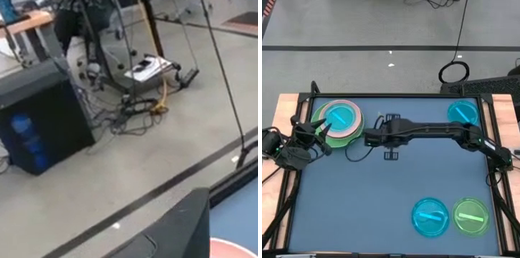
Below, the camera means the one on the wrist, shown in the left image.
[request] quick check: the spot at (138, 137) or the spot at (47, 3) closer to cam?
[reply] The spot at (138, 137)
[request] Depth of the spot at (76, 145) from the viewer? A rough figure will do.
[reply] 2.5m
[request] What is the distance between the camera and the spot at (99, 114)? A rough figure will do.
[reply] 2.8m
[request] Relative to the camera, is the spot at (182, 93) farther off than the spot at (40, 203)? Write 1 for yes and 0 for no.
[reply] 1
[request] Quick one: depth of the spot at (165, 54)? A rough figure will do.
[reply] 3.6m
